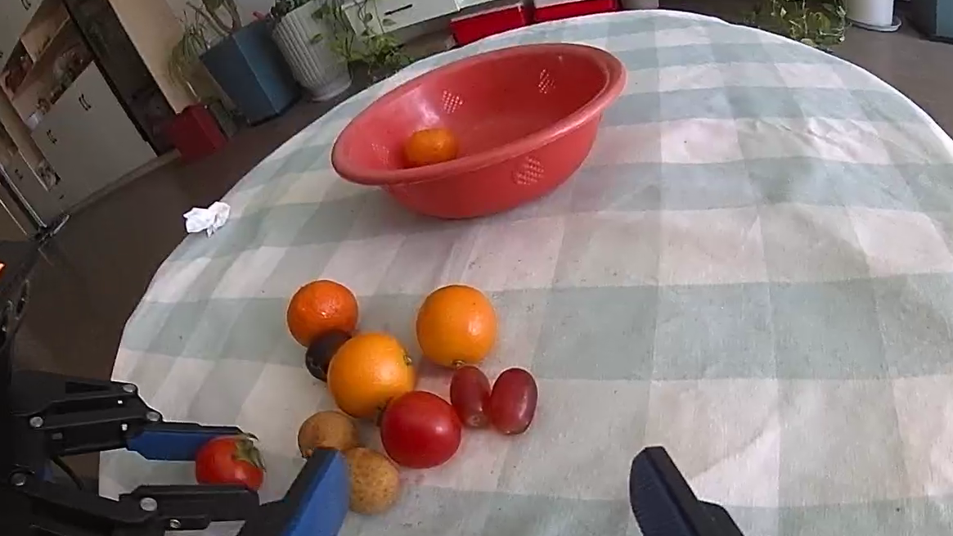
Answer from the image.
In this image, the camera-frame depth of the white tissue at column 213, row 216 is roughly 43.2 cm.
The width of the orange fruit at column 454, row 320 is 3.6 cm.
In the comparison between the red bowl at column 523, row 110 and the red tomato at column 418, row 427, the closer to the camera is the red tomato.
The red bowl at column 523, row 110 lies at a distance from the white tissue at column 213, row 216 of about 30.9 cm.
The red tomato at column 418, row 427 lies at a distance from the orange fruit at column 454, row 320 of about 5.1 cm.
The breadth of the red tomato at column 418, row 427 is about 3.2 cm.
